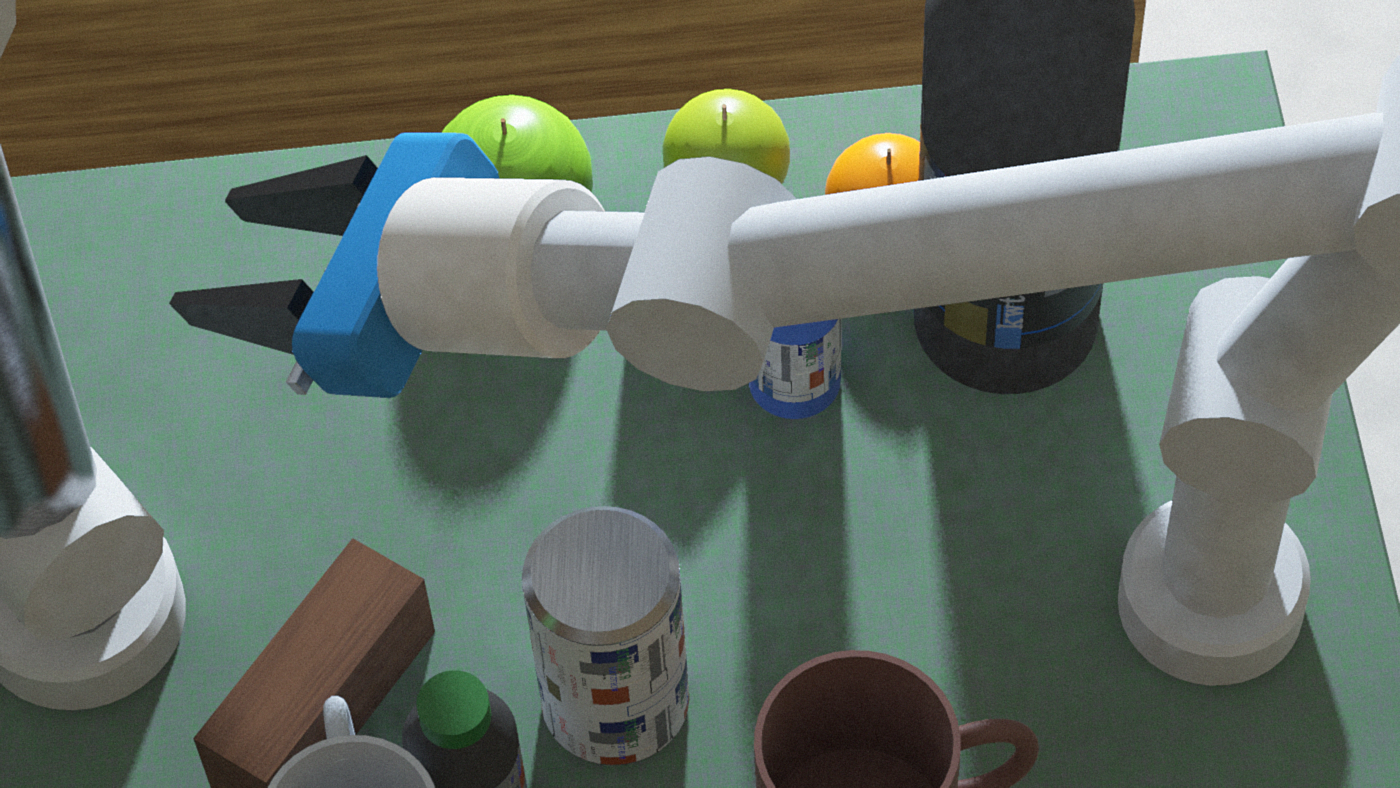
nearer to lens (pixel [1301, 156] / pixel [744, 743]):
Pixel [1301, 156]
the can located at [607, 634] camera depth:
1.42 m
the block located at [318, 664] camera distance:
1.50 m
depth separation the bottle located at [464, 734] to pixel [235, 49]:
0.65 m
true distance the bottle located at [464, 734] to pixel [235, 49]:
0.76 m
the mug located at [874, 730] z distance from camera:
1.50 m
pixel [540, 109] depth (from camera):
1.63 m
